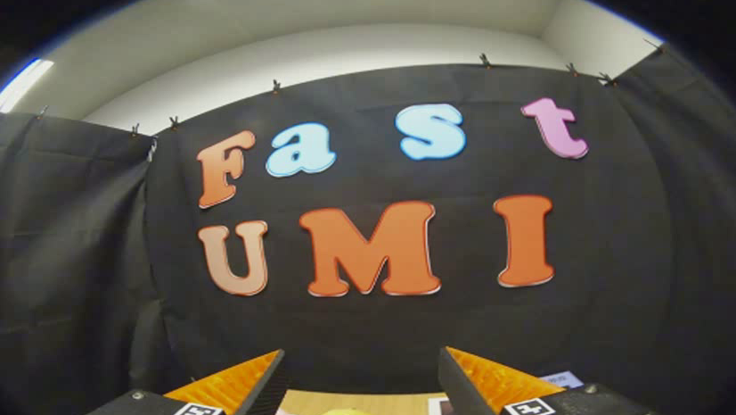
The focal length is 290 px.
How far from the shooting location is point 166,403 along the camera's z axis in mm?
56

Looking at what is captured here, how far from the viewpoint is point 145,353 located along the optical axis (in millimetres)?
702

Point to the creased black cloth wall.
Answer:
[53,259]

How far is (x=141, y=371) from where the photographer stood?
2.157ft

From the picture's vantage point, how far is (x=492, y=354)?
2.004 feet

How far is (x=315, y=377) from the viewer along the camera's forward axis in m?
0.69
